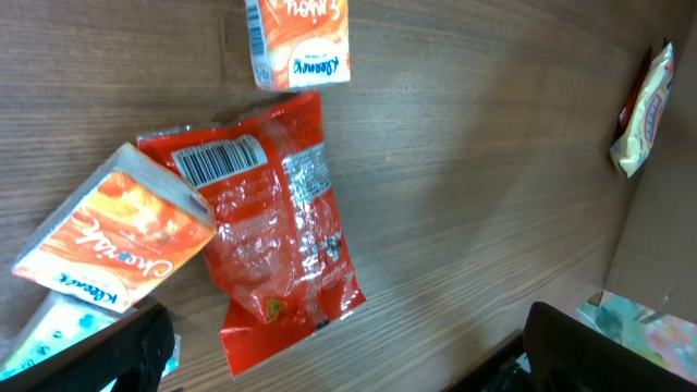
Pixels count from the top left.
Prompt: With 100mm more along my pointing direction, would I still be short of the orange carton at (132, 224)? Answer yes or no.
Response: no

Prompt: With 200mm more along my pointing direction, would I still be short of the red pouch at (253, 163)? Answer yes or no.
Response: no

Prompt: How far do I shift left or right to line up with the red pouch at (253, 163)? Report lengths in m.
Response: 0.051m left, roughly.

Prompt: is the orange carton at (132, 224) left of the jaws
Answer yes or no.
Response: yes

